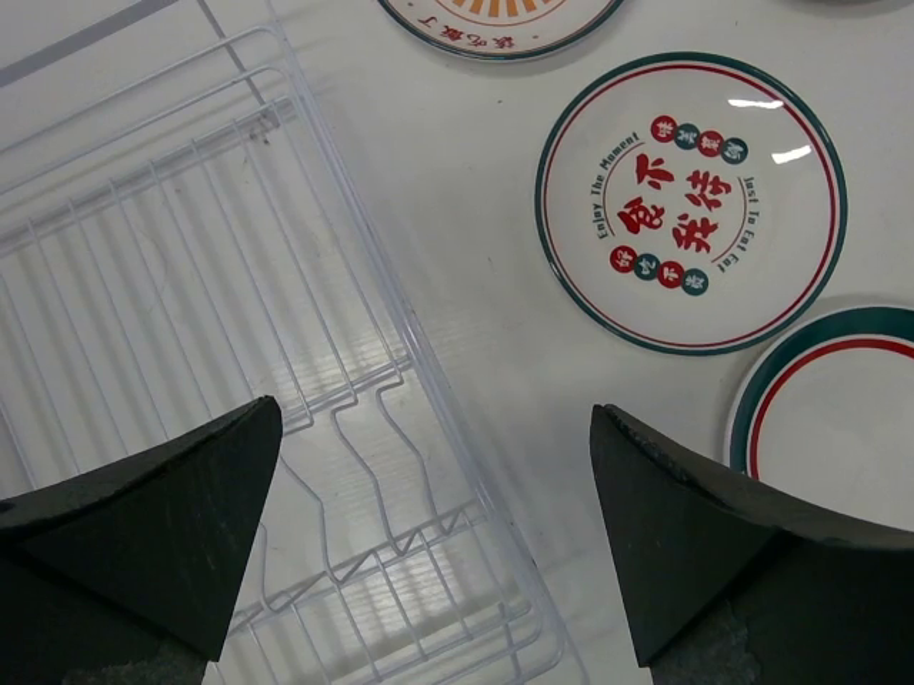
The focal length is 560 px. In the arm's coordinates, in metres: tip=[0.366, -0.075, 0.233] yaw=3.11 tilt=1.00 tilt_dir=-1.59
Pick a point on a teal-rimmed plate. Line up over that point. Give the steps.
Teal-rimmed plate: pixel (480, 29)
Where the gripper would land: (458, 411)
Offset right in the image ≈ 0.015 m
Offset up in the image ≈ 0.265 m
Image right, in the arm's axes = (cos(yaw), sin(yaw)) = (cos(3.11), sin(3.11)) = (-1.000, 0.032)
Image up, in the arm's axes = (-sin(yaw), cos(yaw)) = (-0.032, -1.000)
Move = offset right × image right + offset up × image up = 0.015 × (-1.000, 0.032) + 0.265 × (-0.032, -1.000) = (-0.023, -0.265) m
New position = tip + move = (0.366, -0.075) + (-0.023, -0.265) = (0.343, -0.340) m
Length of the move = √((-0.023)² + (-0.265)²) = 0.266 m
Lined up to begin with (within 0.02 m)? 0.266 ≥ 0.02, so no
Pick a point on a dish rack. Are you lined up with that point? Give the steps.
Dish rack: pixel (194, 267)
Where the gripper would land: (458, 411)
Offset right in the image ≈ -0.180 m
Offset up in the image ≈ 0.096 m
Image right, in the arm's axes = (cos(yaw), sin(yaw)) = (cos(3.11), sin(3.11)) = (-1.000, 0.032)
Image up, in the arm's axes = (-sin(yaw), cos(yaw)) = (-0.032, -1.000)
Move = offset right × image right + offset up × image up = -0.180 × (-1.000, 0.032) + 0.096 × (-0.032, -1.000) = (0.177, -0.102) m
New position = tip + move = (0.366, -0.075) + (0.177, -0.102) = (0.543, -0.177) m
Length of the move = √(0.177² + (-0.102)²) = 0.204 m
Lined up (within 0.02 m)? 0.204 ≥ 0.02, so no
